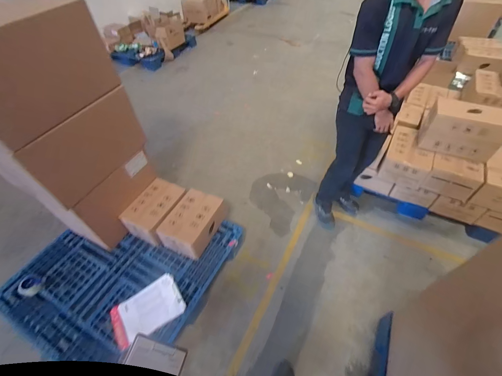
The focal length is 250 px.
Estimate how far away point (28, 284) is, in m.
1.36
